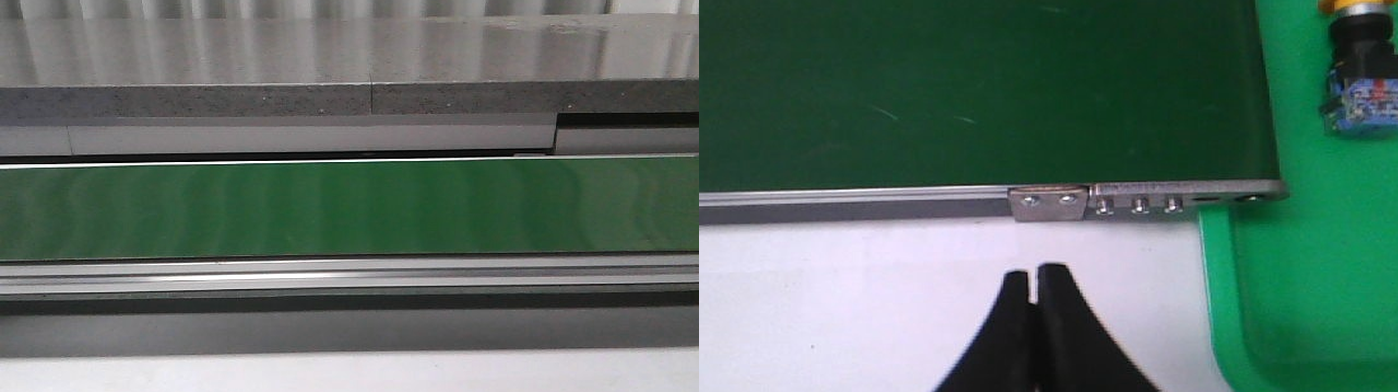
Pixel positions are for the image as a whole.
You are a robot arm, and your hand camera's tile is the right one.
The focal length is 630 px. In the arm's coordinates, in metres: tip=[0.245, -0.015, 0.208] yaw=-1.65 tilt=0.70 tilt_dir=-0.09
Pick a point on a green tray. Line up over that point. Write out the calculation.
Green tray: at (1322, 339)
Spot straight below the gripper: (1044, 345)
Error right in the image: about 0.133 m
Error up in the image: about 0.005 m
Image right, in the arm's axes = (cos(yaw), sin(yaw)) = (cos(-1.65), sin(-1.65)) = (-0.079, -0.997)
Image up, in the arm's axes = (-sin(yaw), cos(yaw)) = (0.997, -0.079)
Move = error right * image right + error up * image up = 0.133 * (-0.079, -0.997) + 0.005 * (0.997, -0.079) = (-0.006, -0.133) m
Goal = tip + move = (0.245, -0.015) + (-0.006, -0.133) = (0.239, -0.148) m
Length of the move = sqrt((-0.006)^2 + (-0.133)^2) = 0.133 m
Lined up already (within 0.02 m)? 0.133 >= 0.02, so no
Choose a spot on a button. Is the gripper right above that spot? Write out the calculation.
Button: at (1365, 60)
Spot straight below the gripper: (1044, 345)
Error right in the image: about 0.158 m
Error up in the image: about 0.131 m
Image right, in the arm's axes = (cos(yaw), sin(yaw)) = (cos(-1.65), sin(-1.65)) = (-0.079, -0.997)
Image up, in the arm's axes = (-sin(yaw), cos(yaw)) = (0.997, -0.079)
Move = error right * image right + error up * image up = 0.158 * (-0.079, -0.997) + 0.131 * (0.997, -0.079) = (0.118, -0.168) m
Goal = tip + move = (0.245, -0.015) + (0.118, -0.168) = (0.363, -0.183) m
Length of the move = sqrt(0.118^2 + (-0.168)^2) = 0.205 m
Lined up (within 0.02 m)? 0.205 >= 0.02, so no
